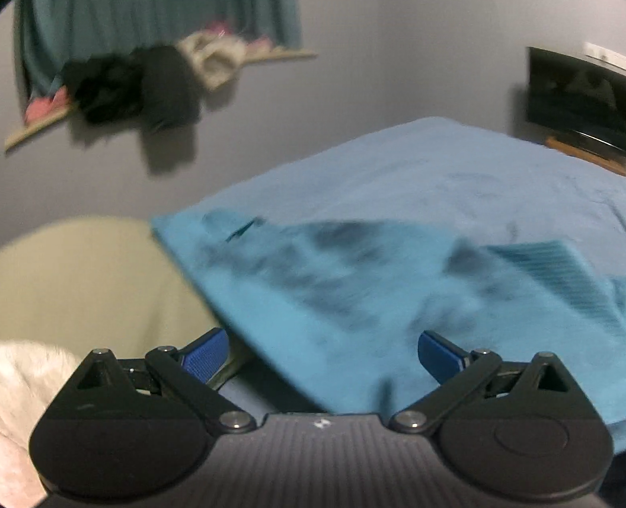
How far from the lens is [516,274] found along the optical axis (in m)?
0.26

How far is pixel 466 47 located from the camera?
1375 millimetres

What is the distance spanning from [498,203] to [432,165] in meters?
0.18

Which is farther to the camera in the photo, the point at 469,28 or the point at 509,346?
the point at 469,28

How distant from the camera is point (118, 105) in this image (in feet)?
2.91

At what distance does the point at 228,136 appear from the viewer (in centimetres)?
136.5

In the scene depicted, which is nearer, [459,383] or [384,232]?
[459,383]

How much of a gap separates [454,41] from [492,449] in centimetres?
216.5

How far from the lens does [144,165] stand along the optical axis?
1138 mm

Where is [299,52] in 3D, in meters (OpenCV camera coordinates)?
(-0.083, -1.143, 1.410)

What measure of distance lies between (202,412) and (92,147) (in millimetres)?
1348

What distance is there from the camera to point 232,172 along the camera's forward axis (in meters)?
1.46

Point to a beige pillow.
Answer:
[82, 282]

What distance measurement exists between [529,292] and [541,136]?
1761 mm

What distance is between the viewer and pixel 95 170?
98.5cm

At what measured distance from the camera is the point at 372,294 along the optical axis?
0.25 m

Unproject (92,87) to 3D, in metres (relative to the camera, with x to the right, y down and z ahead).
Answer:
(-0.851, -0.652, 0.775)

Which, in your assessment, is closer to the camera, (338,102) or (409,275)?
(409,275)

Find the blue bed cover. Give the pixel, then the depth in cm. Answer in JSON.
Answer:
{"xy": [454, 166], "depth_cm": 56.3}
